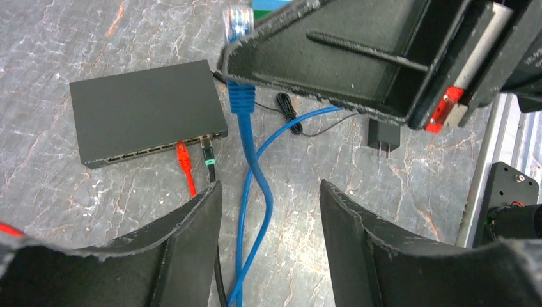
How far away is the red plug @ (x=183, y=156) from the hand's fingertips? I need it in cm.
about 19.7 centimetres
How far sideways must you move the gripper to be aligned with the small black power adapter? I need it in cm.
right 14.7 centimetres
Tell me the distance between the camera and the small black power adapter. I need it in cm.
about 36.4 centimetres
